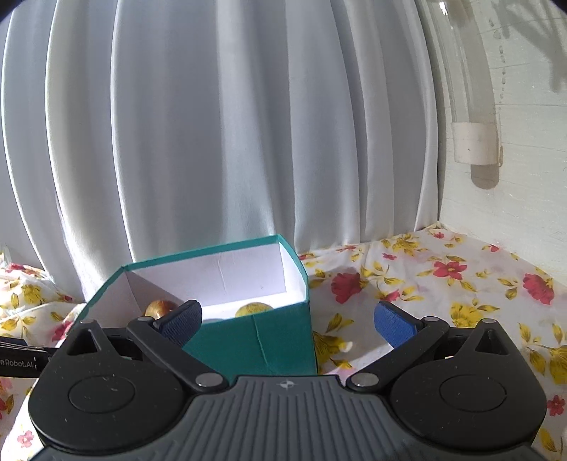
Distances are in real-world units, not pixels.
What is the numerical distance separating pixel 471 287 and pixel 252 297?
0.377 m

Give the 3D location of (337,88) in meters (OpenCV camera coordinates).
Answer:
(0.096, -0.287, 0.441)

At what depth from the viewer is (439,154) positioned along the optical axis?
1.775 ft

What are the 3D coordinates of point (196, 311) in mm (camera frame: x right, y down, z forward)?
(-41, 33, 111)

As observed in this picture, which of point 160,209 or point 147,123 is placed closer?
point 147,123

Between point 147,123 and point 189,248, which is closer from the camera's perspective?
point 147,123

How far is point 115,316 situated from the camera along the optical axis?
33.2 centimetres

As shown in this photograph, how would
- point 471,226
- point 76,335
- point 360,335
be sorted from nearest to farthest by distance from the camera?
point 76,335
point 360,335
point 471,226

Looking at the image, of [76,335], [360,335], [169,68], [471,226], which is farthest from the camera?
[471,226]

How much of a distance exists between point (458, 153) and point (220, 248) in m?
0.463

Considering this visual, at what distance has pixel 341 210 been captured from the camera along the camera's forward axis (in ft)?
1.801

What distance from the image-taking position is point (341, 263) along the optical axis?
51.1 cm

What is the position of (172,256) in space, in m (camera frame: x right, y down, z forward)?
(-0.186, 0.028, 0.400)

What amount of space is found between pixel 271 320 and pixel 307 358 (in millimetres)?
66

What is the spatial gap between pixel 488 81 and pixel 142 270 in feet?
2.412

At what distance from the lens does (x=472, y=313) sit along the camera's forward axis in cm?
30.3

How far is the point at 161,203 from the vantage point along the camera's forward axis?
0.457 metres

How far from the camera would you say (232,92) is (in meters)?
0.421

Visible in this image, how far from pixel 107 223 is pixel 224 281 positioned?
10.77 inches

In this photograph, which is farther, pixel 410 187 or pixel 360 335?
pixel 410 187

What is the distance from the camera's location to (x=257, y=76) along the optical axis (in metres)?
0.416

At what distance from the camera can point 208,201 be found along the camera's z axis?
49.0cm

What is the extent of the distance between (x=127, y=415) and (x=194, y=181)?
1.556 feet
